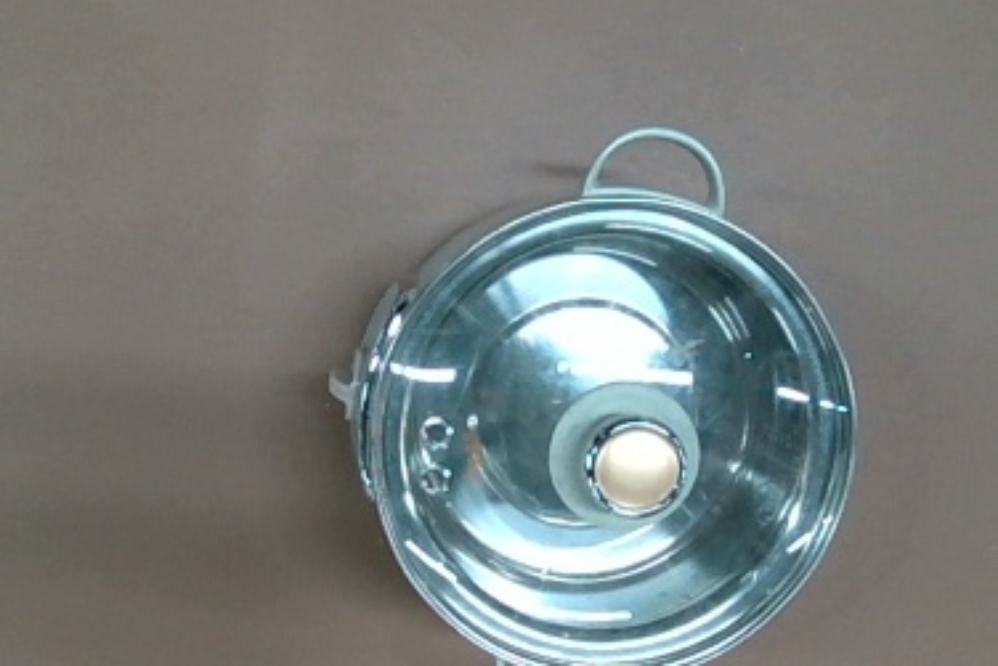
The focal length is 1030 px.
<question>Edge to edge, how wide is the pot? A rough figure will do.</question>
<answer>It's about 24 centimeters across.</answer>
